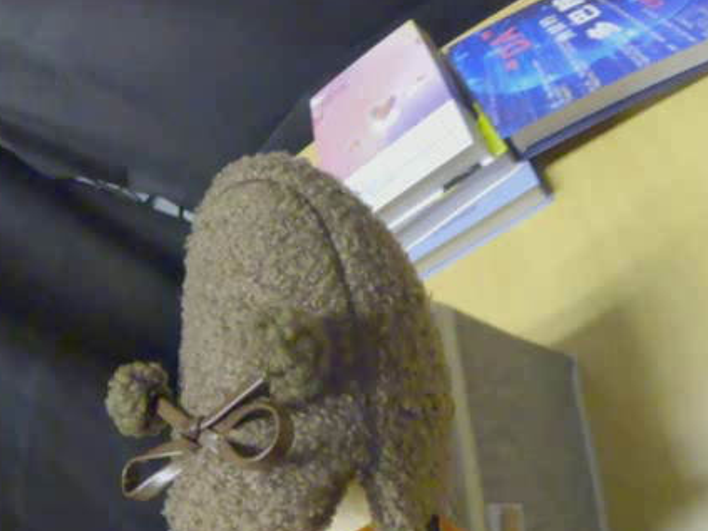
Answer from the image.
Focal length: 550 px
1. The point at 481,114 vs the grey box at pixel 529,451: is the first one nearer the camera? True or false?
False
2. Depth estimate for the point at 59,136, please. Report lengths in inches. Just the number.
32.1
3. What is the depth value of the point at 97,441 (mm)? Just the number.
711
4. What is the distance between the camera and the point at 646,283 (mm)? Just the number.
352
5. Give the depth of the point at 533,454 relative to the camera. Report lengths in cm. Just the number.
25.7
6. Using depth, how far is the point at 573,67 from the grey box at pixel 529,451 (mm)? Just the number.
338
